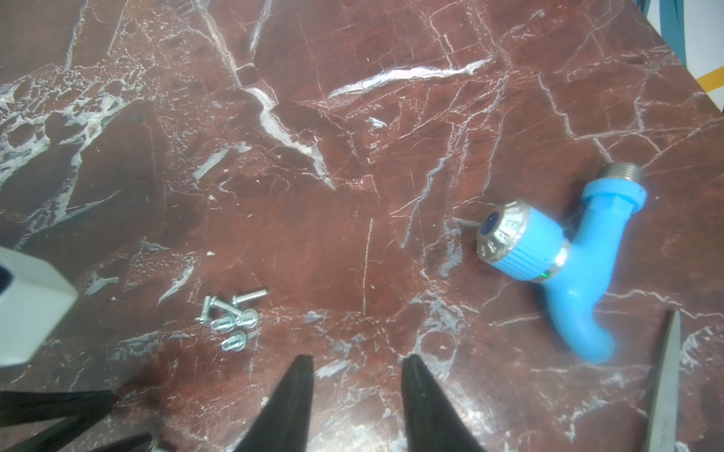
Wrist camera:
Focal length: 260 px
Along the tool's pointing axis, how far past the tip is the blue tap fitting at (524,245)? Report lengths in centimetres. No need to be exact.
Around 5cm to go.
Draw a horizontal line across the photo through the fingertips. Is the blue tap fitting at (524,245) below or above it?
The blue tap fitting at (524,245) appears above the fingertips in the photo.
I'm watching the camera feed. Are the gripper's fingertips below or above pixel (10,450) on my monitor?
The gripper's fingertips appear above pixel (10,450) in the photo.
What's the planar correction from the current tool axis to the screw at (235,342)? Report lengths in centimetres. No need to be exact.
Shift 8cm to the left and 5cm down.
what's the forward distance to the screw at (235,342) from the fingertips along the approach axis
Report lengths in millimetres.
52mm along the approach axis.
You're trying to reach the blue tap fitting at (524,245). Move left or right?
Right.
